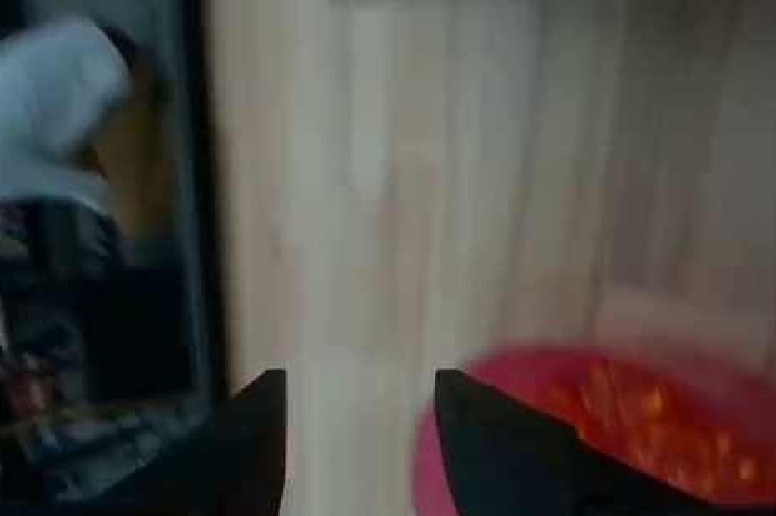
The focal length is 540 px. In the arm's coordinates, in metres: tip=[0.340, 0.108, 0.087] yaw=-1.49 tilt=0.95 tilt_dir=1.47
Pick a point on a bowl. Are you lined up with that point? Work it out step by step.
Bowl: at (435, 501)
Where the gripper would land if lowered straight down: (608, 331)
Offset right in the image: about -0.031 m
Offset up in the image: about -0.058 m
Image right, in the arm's axes = (cos(yaw), sin(yaw)) = (cos(-1.49), sin(-1.49)) = (0.081, -0.997)
Image up, in the arm's axes = (-sin(yaw), cos(yaw)) = (0.997, 0.081)
Move = offset right * image right + offset up * image up = -0.031 * (0.081, -0.997) + (-0.058) * (0.997, 0.081) = (-0.060, 0.026) m
Target = tip + move = (0.340, 0.108) + (-0.060, 0.026) = (0.280, 0.134) m
Length of the move = sqrt((-0.060)^2 + 0.026^2) = 0.065 m
Lined up (within 0.02 m)? 0.065 >= 0.02, so no
